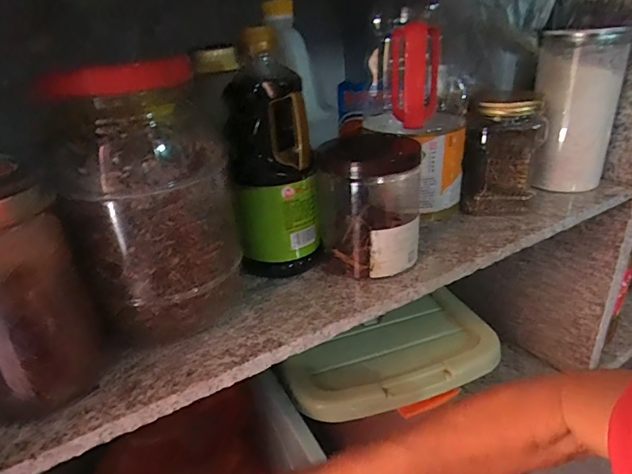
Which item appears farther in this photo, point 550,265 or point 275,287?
point 550,265

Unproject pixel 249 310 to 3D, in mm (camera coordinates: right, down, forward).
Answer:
(-60, 65, 390)

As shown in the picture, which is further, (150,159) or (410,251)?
(410,251)

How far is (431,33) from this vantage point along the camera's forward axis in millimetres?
420

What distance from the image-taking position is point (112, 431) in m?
0.288

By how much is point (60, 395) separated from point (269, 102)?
26.7 centimetres

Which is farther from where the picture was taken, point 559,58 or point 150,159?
point 559,58

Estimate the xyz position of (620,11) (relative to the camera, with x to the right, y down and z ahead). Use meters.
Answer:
(0.372, -0.275, 0.531)

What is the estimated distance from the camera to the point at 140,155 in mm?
281

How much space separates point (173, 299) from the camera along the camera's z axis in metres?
0.323

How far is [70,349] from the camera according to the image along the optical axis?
29.6cm

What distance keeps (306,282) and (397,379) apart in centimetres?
18.5

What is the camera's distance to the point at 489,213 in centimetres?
53.5

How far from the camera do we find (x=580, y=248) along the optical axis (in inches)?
27.09

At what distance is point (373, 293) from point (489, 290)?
1.725ft

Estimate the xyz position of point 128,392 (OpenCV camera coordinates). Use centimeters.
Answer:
(-13.3, 11.0, 30.8)

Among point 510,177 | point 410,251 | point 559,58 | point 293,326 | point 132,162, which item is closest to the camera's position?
point 132,162

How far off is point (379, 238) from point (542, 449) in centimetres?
20.3

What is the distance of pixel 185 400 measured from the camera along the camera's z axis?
309 mm

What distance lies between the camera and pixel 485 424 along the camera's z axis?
32.1 cm

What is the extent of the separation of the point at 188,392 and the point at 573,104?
21.17 inches

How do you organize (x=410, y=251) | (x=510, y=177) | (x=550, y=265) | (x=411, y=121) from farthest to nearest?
1. (x=550, y=265)
2. (x=510, y=177)
3. (x=411, y=121)
4. (x=410, y=251)

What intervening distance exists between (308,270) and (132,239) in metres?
0.186
